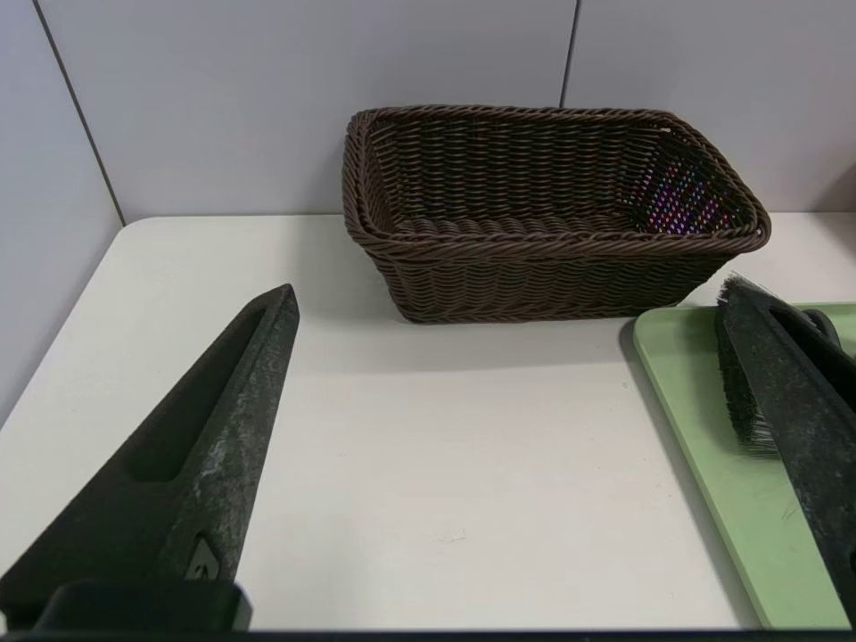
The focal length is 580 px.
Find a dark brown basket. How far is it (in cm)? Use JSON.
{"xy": [554, 215], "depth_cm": 55.5}
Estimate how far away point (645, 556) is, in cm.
31.7
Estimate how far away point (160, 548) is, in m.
0.06
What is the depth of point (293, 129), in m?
0.50
